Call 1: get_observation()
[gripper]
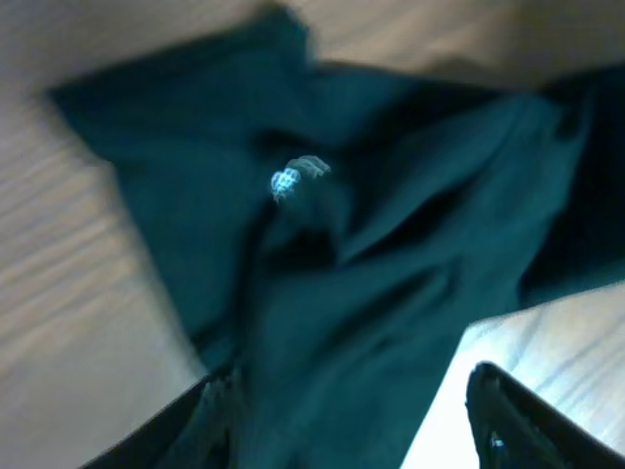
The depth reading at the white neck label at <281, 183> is 254 mm.
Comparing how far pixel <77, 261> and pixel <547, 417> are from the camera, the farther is pixel <77, 261>.
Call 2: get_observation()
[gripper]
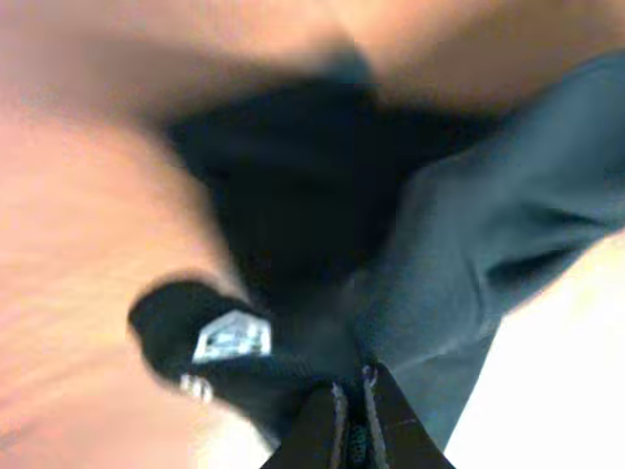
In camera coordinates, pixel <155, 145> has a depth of 291 mm.
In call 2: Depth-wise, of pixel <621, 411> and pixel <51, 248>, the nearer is pixel <51, 248>.
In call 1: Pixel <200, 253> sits 251 mm from the camera.
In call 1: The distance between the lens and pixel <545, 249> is 286 mm.
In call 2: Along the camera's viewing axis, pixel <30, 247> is 284 mm out.
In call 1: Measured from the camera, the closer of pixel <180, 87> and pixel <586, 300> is pixel <180, 87>.
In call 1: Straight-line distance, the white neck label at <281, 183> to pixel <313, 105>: 52 mm.
